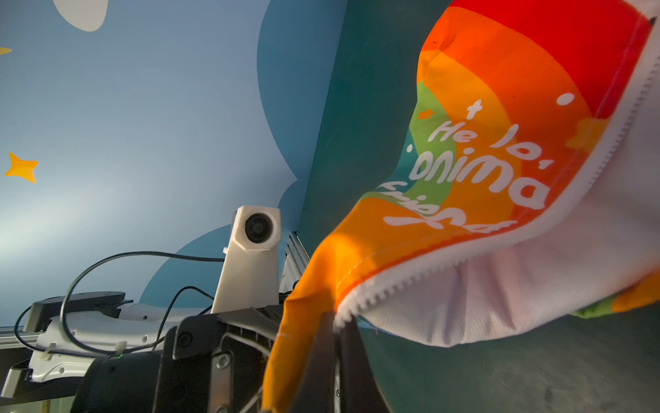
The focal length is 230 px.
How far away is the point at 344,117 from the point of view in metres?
0.53

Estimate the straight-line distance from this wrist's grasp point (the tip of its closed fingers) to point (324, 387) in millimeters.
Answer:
35

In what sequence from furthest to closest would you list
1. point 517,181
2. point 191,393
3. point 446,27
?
1. point 446,27
2. point 517,181
3. point 191,393

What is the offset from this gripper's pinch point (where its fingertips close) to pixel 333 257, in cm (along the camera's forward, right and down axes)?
(0.9, 0.2, -2.3)

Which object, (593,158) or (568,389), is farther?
(568,389)

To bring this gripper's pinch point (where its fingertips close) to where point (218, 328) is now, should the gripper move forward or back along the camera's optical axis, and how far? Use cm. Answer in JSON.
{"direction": "forward", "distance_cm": 4.2}

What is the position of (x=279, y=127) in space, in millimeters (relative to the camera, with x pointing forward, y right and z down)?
(677, -150, -175)

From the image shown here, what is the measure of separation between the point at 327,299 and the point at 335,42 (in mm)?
736

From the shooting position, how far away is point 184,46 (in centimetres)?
55.7

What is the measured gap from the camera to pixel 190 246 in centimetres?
66.0

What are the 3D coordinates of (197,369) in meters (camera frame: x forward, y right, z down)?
(0.126, -0.073, 0.092)

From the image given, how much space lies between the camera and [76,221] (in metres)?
0.55

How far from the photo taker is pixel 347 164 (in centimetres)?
48.8

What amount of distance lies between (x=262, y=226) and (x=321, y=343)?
0.382 ft

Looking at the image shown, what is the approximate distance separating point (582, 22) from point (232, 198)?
703 millimetres

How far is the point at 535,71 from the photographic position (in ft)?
0.56

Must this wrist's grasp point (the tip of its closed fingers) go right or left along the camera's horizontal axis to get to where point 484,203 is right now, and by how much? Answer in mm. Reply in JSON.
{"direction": "right", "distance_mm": 103}

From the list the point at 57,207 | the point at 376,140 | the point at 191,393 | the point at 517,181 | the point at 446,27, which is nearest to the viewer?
the point at 191,393

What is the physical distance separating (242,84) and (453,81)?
554 mm

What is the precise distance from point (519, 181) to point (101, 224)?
2.675 ft

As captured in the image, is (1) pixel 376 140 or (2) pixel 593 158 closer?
(2) pixel 593 158

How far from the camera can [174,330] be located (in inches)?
5.15

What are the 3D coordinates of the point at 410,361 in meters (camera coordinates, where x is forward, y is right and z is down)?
(0.271, 0.094, 0.188)

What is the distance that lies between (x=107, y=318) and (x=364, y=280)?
16.42 inches

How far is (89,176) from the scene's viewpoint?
544 millimetres

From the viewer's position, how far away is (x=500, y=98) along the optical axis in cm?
19.0

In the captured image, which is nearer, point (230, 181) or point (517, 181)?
point (517, 181)
